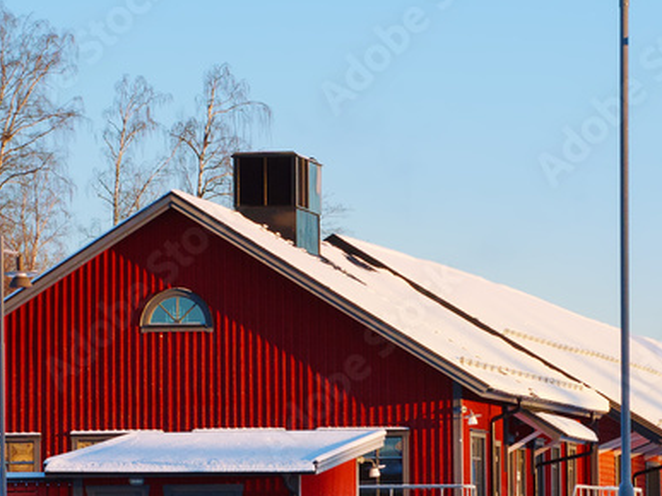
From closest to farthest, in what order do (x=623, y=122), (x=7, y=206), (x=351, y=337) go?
(x=623, y=122) → (x=351, y=337) → (x=7, y=206)

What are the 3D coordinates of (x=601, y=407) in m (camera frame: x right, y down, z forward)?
(6.40, 3.79, 40.55)

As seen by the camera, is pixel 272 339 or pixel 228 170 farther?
pixel 228 170

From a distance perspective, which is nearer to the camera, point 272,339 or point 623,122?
point 623,122

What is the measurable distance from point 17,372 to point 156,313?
11.0 feet

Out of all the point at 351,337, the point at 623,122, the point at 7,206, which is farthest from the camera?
the point at 7,206

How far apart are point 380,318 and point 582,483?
399 inches

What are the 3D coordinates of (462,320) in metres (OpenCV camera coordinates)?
(3.28, 1.81, 43.15)

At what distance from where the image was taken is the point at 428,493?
3556 centimetres

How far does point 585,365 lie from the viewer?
46.9 metres

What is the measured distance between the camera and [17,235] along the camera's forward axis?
62998 mm

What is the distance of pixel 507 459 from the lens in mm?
38056

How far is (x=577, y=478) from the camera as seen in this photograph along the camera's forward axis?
4235cm

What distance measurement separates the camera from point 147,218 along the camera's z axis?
37054 millimetres

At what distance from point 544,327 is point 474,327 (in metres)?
8.00

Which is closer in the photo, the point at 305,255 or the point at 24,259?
the point at 305,255

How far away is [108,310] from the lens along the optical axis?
37631 mm

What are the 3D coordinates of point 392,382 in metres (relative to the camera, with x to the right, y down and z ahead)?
(1.27, 2.79, 35.97)

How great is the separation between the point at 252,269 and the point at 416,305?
6.23 m

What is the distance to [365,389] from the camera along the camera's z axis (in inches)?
1423

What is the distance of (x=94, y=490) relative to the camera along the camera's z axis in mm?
35115

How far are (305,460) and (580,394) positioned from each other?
10.4 metres

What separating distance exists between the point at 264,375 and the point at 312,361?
1087mm
